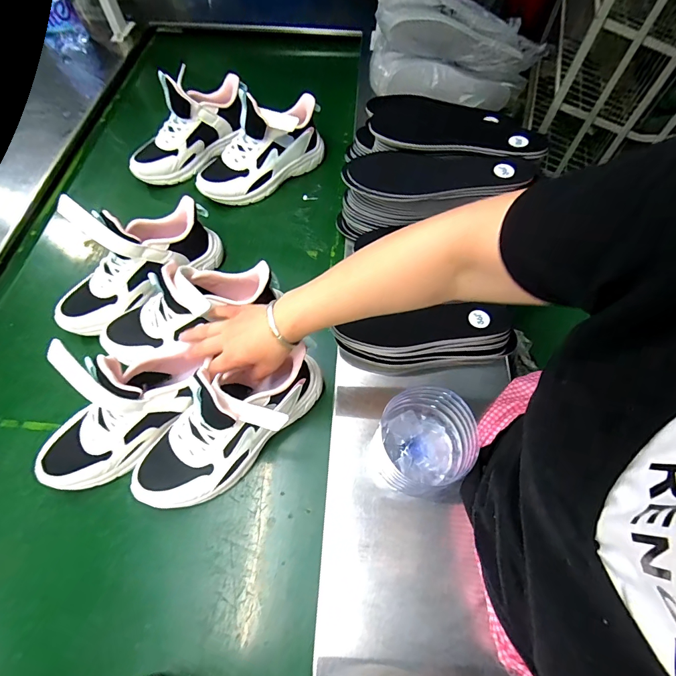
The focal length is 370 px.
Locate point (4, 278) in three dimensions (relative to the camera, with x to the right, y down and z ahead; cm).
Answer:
(-55.0, -9.8, 61.6)

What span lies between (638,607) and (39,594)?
1.798 ft

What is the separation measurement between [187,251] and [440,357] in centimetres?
41.2

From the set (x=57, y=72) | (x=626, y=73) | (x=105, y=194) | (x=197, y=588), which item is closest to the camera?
(x=197, y=588)

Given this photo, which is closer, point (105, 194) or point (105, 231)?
point (105, 231)

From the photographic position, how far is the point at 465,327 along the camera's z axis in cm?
48.4

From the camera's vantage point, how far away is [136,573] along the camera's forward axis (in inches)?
16.53

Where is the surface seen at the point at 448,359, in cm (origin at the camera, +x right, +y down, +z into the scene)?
(15.2, 2.9, 51.3)

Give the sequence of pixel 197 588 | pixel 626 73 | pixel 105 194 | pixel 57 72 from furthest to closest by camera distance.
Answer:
pixel 626 73 > pixel 57 72 > pixel 105 194 > pixel 197 588

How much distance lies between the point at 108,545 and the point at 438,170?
639 mm

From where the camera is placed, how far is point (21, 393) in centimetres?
54.1

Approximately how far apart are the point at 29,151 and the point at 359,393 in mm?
782

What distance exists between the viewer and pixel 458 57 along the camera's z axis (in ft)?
2.39

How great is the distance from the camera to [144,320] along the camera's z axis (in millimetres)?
512

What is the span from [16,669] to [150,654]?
13.6 cm

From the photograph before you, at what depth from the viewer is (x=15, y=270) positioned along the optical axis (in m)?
0.62

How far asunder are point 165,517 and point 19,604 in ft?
0.54

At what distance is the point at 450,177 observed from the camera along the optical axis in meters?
0.52

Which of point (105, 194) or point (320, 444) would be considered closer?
point (320, 444)

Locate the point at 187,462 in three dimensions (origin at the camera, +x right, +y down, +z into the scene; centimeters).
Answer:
(-17.1, 14.1, 42.5)

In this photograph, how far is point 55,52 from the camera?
89.8 cm

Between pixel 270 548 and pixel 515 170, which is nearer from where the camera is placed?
pixel 270 548

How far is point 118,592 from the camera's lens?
41.1 centimetres
